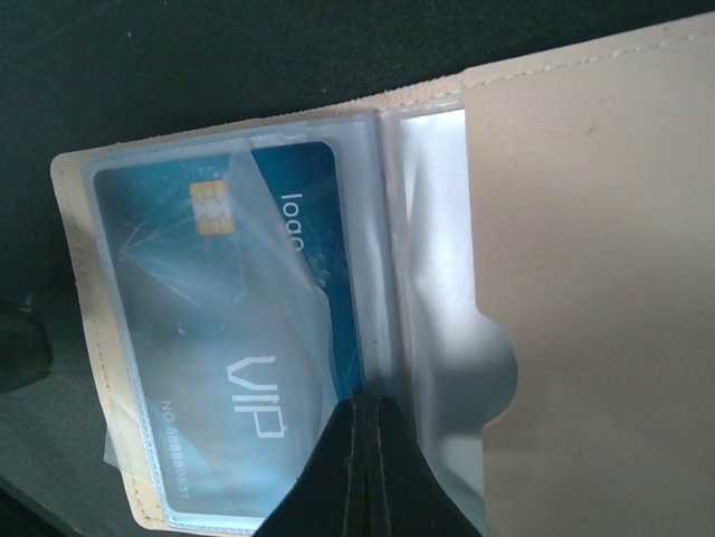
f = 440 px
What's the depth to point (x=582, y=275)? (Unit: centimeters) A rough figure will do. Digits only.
7

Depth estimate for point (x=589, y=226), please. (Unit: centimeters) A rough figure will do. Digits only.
7

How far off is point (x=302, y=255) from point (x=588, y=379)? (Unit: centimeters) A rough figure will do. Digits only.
6

